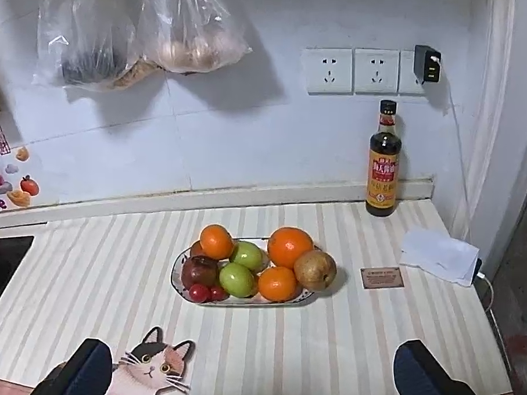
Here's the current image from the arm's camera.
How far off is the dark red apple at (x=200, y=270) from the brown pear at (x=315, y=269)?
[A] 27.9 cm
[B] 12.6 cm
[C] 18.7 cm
[C]
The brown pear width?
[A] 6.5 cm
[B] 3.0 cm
[A]
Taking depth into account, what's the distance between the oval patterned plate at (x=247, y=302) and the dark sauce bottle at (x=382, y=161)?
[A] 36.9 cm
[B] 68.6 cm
[A]
